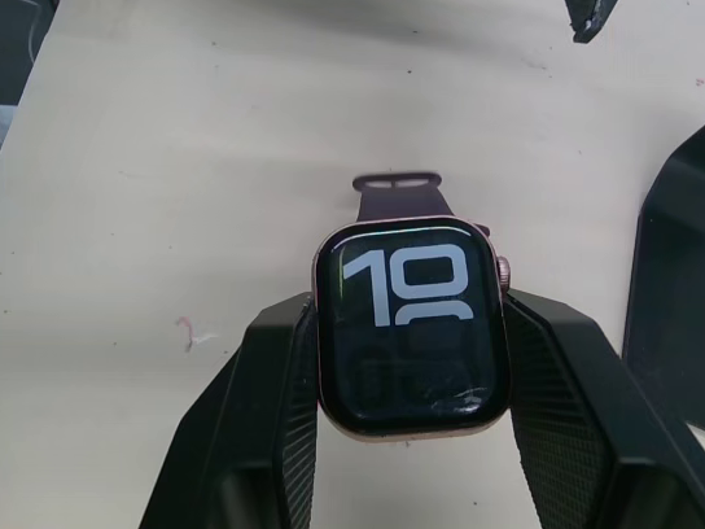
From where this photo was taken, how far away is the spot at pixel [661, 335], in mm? Around 196 mm
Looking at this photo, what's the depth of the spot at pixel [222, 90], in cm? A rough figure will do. Around 21 cm
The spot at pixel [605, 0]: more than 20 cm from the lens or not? Nope
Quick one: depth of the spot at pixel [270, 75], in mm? Around 217 mm
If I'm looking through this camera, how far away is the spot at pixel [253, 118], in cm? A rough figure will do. Around 20 cm
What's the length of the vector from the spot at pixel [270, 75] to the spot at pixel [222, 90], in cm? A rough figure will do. Around 2 cm
